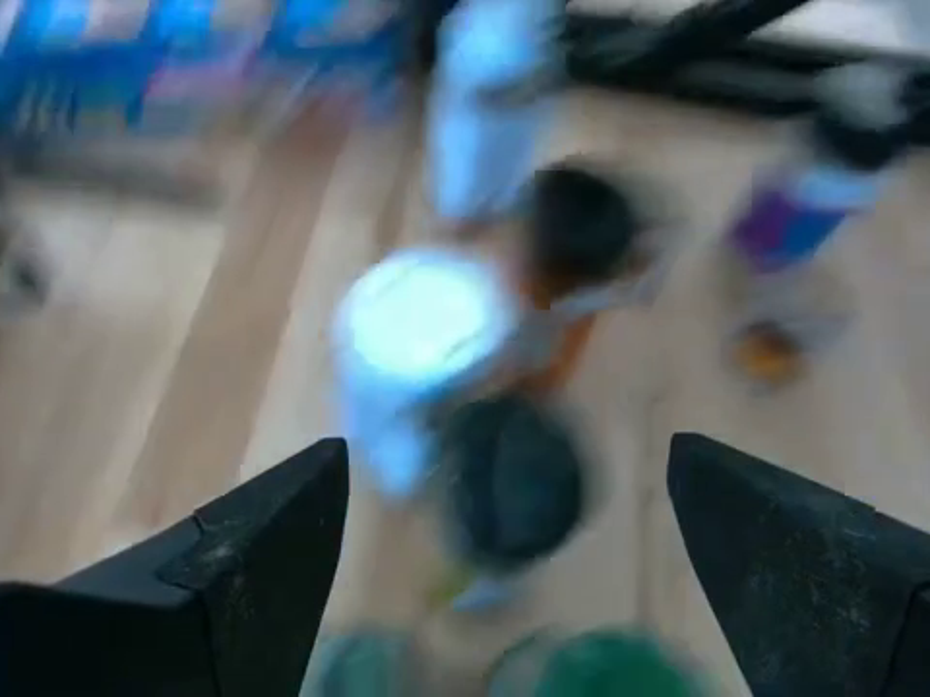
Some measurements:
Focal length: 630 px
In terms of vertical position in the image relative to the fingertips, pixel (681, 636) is further down.
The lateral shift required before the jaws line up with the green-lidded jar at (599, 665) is 23 millimeters to the right.
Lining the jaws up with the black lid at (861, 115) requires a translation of 162 millimeters to the right and 61 millimeters up.
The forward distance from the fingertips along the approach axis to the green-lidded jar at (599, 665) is 9 millimeters.
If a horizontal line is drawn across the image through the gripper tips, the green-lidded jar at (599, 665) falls below it.
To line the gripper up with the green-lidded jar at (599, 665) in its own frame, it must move 56 millimeters down.
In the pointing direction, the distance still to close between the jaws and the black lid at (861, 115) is 182 millimeters.
